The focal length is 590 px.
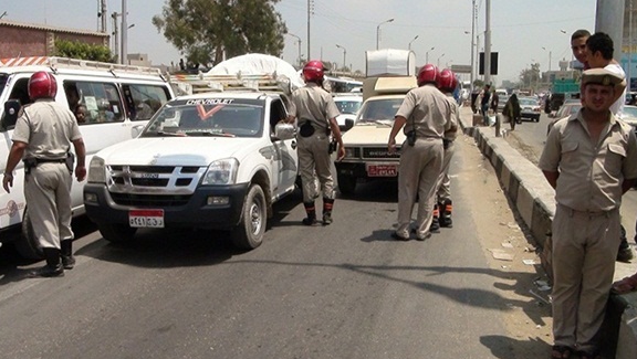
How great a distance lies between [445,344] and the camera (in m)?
4.15

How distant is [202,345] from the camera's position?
4.12 metres

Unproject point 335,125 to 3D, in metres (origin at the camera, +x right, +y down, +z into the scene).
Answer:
(0.21, -0.67, 7.35)

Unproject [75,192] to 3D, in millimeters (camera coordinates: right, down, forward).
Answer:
(-2865, 157, 6978)

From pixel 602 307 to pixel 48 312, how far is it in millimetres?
4096

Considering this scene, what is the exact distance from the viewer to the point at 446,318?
181 inches

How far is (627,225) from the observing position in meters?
8.32

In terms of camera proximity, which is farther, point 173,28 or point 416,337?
point 173,28

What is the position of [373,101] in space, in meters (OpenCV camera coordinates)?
(1.05, -1.50, 11.37)

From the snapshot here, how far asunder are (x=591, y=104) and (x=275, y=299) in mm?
2842

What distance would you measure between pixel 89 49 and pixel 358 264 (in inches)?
1000

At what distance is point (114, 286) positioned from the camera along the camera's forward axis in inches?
211

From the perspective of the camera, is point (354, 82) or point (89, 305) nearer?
point (89, 305)

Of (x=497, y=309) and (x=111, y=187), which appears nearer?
(x=497, y=309)

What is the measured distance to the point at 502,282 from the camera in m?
5.52

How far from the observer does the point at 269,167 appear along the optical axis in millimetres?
6948

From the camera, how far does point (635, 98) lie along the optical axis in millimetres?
27408

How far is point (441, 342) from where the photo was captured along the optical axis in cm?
417

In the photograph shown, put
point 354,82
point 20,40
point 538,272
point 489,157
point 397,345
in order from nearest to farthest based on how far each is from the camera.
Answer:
1. point 397,345
2. point 538,272
3. point 489,157
4. point 20,40
5. point 354,82

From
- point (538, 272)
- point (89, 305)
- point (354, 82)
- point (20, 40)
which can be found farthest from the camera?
point (354, 82)

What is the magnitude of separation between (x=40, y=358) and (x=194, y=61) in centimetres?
3189

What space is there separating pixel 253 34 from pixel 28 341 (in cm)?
3273

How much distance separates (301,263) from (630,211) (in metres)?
6.16
